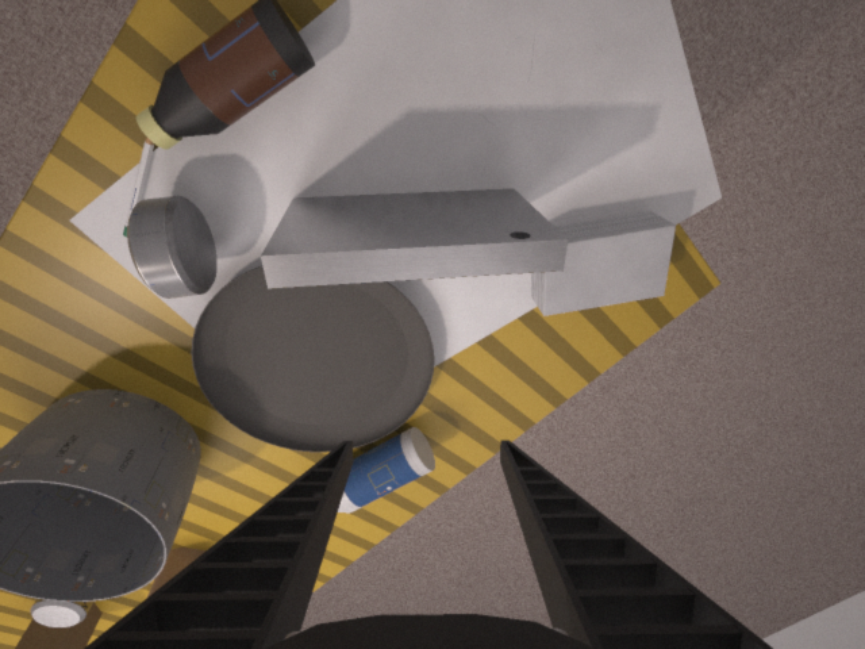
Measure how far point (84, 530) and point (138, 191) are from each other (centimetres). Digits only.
42.5
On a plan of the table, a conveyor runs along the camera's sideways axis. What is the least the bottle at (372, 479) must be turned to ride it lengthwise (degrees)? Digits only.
31
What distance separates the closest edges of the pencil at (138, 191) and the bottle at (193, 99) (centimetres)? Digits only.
1.0
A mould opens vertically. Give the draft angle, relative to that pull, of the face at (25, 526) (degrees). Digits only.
2
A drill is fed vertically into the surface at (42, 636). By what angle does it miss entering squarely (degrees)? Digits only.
90
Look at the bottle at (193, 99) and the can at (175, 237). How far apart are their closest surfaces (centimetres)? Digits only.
3.6
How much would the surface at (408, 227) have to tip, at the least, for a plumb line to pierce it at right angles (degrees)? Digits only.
90
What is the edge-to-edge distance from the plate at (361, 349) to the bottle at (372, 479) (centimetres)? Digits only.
1.3
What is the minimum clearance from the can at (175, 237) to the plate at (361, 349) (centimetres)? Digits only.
1.3
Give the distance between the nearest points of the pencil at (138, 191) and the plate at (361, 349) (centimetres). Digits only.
8.7
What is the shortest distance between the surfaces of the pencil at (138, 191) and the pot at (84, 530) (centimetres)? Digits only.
19.2
